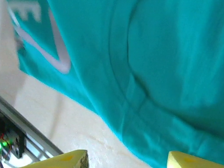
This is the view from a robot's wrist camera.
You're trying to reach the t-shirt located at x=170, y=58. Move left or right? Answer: My answer: right.
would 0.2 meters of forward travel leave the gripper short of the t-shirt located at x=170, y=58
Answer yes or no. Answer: no
